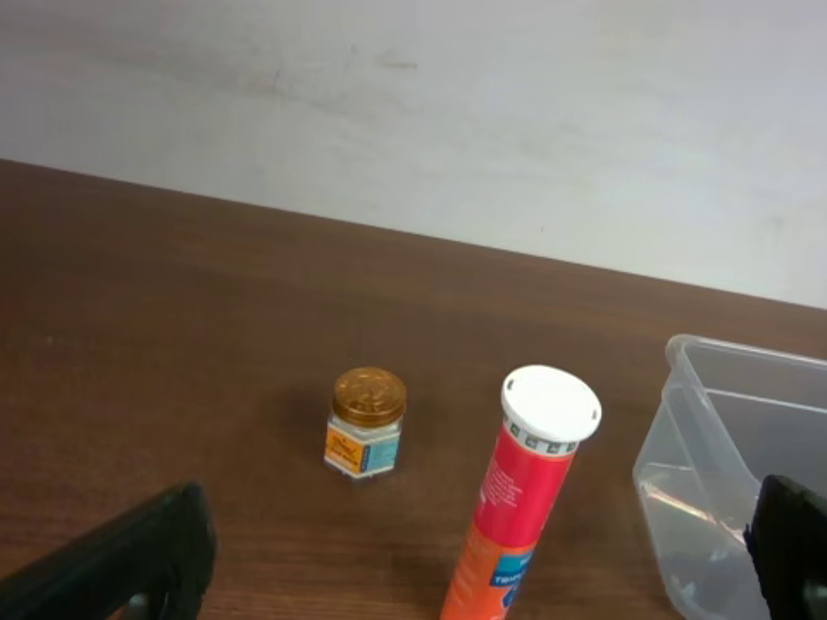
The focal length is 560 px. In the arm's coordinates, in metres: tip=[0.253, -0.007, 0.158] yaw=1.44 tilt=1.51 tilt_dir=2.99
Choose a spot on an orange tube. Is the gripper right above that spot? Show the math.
Orange tube: at (521, 502)
Spot straight below the gripper: below the picture
Error right in the picture ≈ 0.027 m
Error up in the picture ≈ 0.063 m
Picture right, in the arm's axes = (cos(yaw), sin(yaw)) = (cos(1.44), sin(1.44)) = (0.130, 0.991)
Picture up, in the arm's axes = (-sin(yaw), cos(yaw)) = (-0.991, 0.130)
Move = error right × picture right + error up × picture up = 0.027 × (0.130, 0.991) + 0.063 × (-0.991, 0.130) = (-0.059, 0.035) m
Target = tip + move = (0.253, -0.007) + (-0.059, 0.035) = (0.194, 0.028) m
Distance to move = √((-0.059)² + 0.035²) = 0.069 m
Lined up (within 0.02 m)? 0.069 ≥ 0.02, so no
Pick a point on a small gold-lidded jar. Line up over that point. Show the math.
Small gold-lidded jar: at (362, 424)
Spot straight below the gripper: below the picture
Error right in the picture ≈ -0.035 m
Error up in the picture ≈ 0.159 m
Picture right, in the arm's axes = (cos(yaw), sin(yaw)) = (cos(1.44), sin(1.44)) = (0.130, 0.991)
Picture up, in the arm's axes = (-sin(yaw), cos(yaw)) = (-0.991, 0.130)
Move = error right × picture right + error up × picture up = -0.035 × (0.130, 0.991) + 0.159 × (-0.991, 0.130) = (-0.162, -0.014) m
Target = tip + move = (0.253, -0.007) + (-0.162, -0.014) = (0.091, -0.021) m
Distance to move = √((-0.162)² + (-0.014)²) = 0.163 m
Already lined up (within 0.02 m)? 0.163 ≥ 0.02, so no
